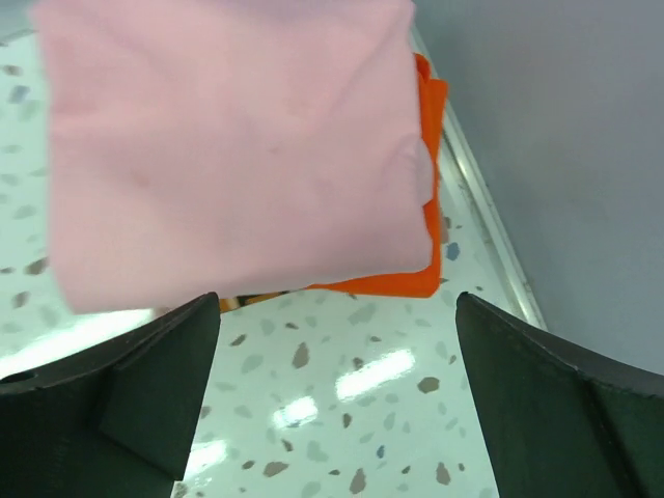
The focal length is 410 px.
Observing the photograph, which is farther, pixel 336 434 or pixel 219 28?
pixel 336 434

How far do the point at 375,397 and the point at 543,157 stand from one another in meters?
0.234

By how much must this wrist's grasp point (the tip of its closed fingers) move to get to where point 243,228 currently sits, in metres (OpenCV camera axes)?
(-0.054, -0.033, 0.084)

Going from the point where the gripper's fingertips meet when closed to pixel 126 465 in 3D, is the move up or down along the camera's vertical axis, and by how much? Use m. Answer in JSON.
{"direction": "down", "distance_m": 0.026}

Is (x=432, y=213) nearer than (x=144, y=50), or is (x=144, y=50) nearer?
(x=144, y=50)

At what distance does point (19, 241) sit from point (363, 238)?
0.290 m

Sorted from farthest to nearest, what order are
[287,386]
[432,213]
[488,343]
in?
[287,386] → [432,213] → [488,343]

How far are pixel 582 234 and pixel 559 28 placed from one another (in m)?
0.134

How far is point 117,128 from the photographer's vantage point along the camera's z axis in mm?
233

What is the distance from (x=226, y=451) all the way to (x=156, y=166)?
24.3 cm

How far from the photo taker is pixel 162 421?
0.334 feet

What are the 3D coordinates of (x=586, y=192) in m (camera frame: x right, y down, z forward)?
(0.158, -0.041, 0.260)

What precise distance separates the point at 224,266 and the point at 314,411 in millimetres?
178

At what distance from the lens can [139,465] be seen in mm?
91

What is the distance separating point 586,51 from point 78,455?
0.271 meters

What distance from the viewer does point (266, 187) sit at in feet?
0.771

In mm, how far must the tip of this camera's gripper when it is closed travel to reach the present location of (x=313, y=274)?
97

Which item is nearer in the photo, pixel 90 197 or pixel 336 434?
pixel 90 197

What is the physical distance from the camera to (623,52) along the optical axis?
198mm

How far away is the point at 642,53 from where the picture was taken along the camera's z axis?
0.189m

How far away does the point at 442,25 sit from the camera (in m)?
0.328

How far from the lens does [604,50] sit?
20.6cm

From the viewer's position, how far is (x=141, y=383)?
0.092m

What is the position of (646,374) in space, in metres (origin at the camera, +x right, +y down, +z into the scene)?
(0.060, 0.023, 0.079)

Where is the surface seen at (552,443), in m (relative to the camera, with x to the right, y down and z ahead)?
(0.044, 0.039, 0.083)

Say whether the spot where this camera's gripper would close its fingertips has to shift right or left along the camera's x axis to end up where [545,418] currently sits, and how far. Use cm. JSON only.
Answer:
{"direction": "right", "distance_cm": 4.5}

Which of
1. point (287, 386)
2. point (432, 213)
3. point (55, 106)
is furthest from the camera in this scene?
point (287, 386)
